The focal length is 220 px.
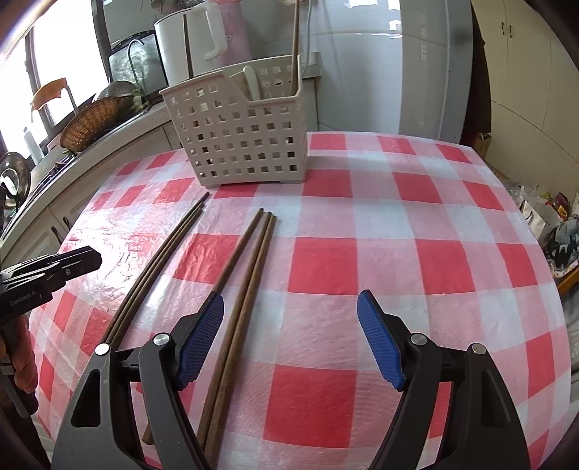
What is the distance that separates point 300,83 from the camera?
0.690ft

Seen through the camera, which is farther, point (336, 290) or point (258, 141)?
point (258, 141)

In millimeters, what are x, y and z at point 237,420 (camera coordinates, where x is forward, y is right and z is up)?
(111, -36, -124)

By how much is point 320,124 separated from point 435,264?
2.087 feet

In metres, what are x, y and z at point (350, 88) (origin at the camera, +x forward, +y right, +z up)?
(0.456, 0.151, 0.380)

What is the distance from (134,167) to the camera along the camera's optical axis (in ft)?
1.34

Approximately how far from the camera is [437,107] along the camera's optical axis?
1.309ft

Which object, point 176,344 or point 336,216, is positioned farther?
point 336,216

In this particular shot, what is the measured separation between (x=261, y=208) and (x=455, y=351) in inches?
8.40

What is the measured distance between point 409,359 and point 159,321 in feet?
0.64

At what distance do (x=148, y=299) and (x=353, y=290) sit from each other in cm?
19.0

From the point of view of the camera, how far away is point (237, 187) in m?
0.28

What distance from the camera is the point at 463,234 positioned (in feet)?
0.61

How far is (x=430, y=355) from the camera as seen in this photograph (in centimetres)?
6.0

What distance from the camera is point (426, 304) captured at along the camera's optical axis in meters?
0.15

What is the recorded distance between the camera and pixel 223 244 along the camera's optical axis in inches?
8.52

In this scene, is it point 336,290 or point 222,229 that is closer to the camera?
point 336,290

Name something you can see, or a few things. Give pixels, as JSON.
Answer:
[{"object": "pink thermos", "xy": [237, 36]}, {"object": "metal colander", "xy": [119, 90]}]
